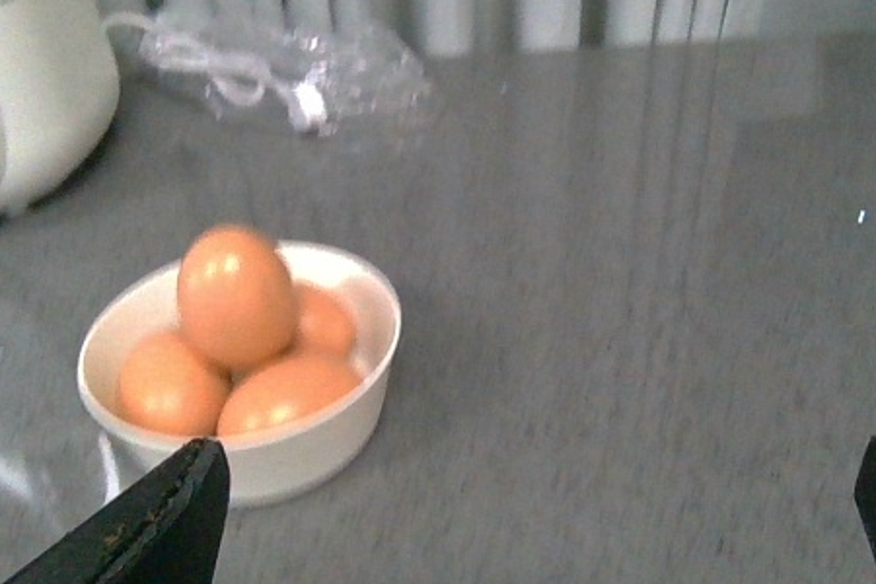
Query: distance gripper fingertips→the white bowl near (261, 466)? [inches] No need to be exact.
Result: 7 in.
